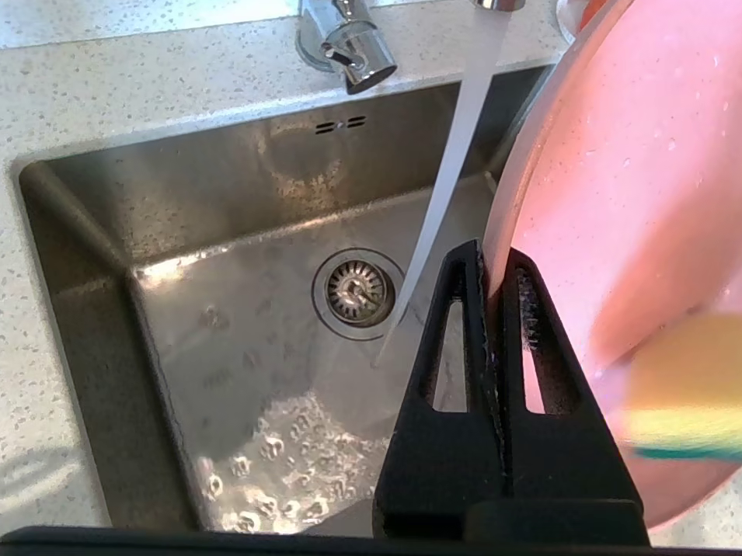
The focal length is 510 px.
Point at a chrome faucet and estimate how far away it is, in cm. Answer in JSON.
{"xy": [340, 38], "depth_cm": 38.9}
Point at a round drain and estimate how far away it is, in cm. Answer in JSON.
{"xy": [357, 277], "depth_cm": 63.4}
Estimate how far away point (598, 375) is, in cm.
18.9
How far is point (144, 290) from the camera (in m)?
0.56
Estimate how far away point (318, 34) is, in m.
0.41
